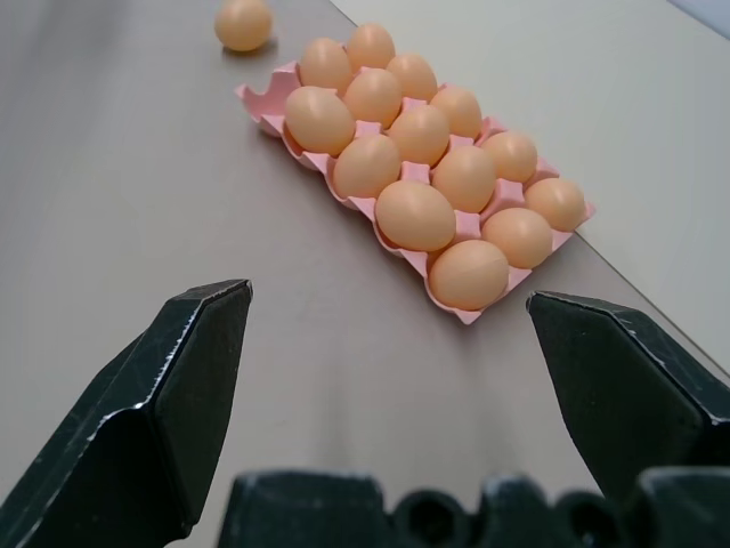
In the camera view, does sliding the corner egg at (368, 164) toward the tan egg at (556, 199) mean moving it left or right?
right
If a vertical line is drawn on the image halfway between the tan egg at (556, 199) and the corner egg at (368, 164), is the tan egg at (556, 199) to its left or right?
right
